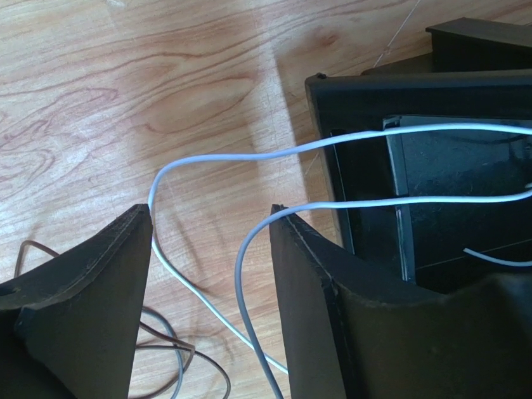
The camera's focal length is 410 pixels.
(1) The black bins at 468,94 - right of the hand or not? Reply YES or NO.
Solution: YES
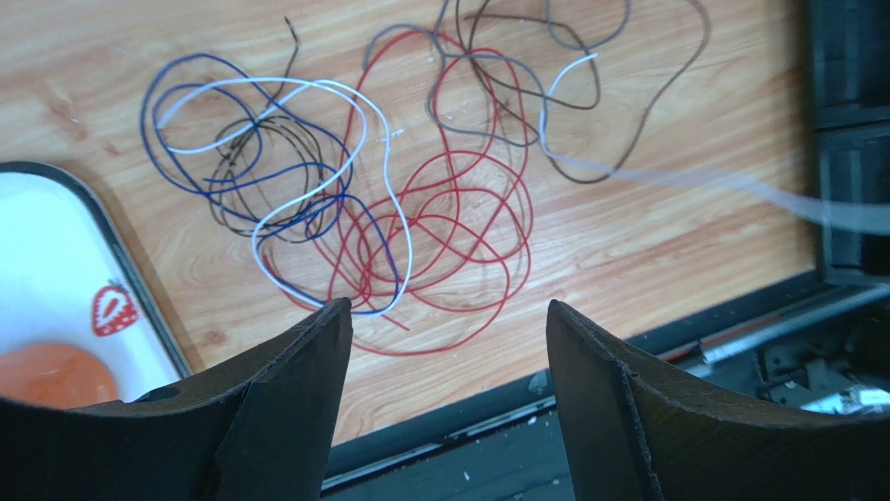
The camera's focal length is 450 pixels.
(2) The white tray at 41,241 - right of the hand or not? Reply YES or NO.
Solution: NO
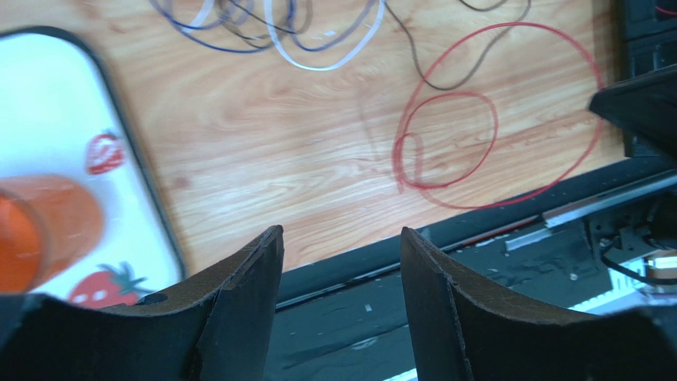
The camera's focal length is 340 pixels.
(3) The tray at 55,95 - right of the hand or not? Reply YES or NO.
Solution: NO
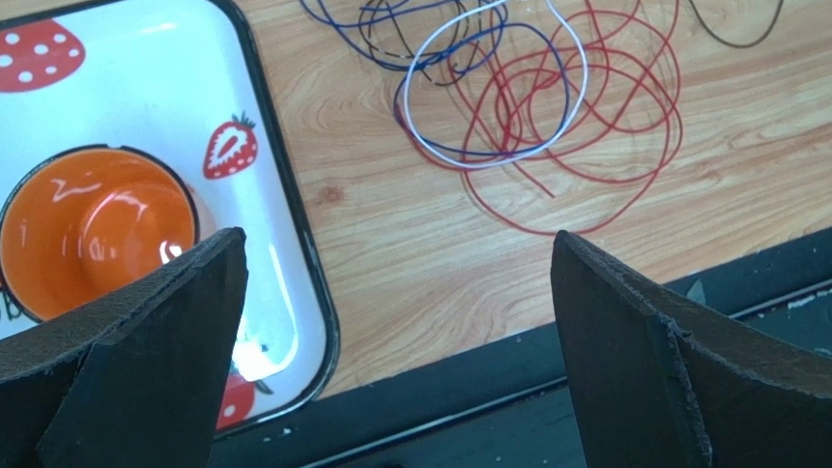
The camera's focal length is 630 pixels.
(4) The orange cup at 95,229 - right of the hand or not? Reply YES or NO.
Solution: NO
